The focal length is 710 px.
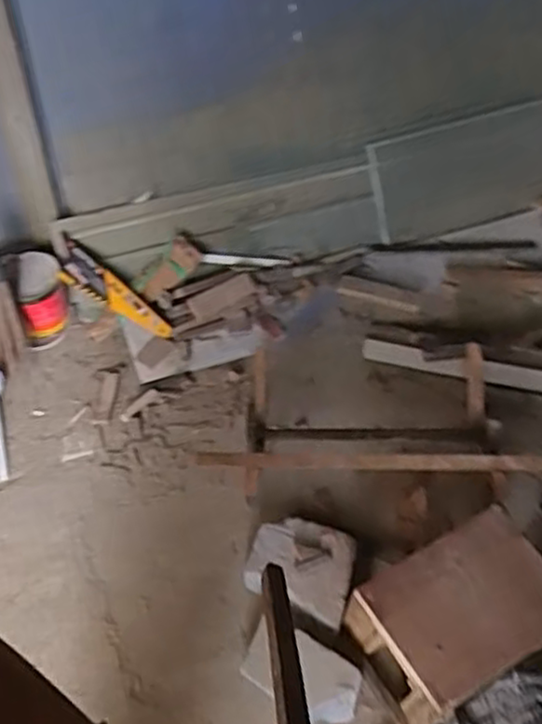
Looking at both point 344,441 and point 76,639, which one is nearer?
point 76,639

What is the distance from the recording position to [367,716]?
4.293ft

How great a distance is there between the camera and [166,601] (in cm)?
143.2

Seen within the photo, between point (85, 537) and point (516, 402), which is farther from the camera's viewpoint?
point (516, 402)

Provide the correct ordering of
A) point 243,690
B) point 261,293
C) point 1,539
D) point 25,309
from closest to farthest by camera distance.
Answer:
point 243,690 < point 1,539 < point 25,309 < point 261,293

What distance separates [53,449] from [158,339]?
1.269ft

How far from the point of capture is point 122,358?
1796 mm

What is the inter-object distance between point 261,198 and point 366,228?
1.080ft

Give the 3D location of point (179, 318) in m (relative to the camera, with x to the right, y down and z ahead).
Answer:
(-0.241, -0.115, 1.858)

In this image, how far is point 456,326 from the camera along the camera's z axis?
75.35 inches

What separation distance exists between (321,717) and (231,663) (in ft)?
0.632

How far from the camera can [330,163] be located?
2.021 metres

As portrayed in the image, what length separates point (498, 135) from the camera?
6.767 ft

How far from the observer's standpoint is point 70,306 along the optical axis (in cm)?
182.7

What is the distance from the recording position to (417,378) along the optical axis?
1.791 m

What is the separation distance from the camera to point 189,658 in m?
1.373

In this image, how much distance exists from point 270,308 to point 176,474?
0.536 meters

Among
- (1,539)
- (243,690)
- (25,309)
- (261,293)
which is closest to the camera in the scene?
(243,690)

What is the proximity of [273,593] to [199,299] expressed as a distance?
1199 mm

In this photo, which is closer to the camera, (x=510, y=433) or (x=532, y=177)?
(x=510, y=433)

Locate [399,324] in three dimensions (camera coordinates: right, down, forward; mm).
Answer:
(339, -100, 1922)

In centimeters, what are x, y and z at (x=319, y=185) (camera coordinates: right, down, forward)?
(13.6, -49.7, 202.0)

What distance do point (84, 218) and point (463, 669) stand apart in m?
1.335
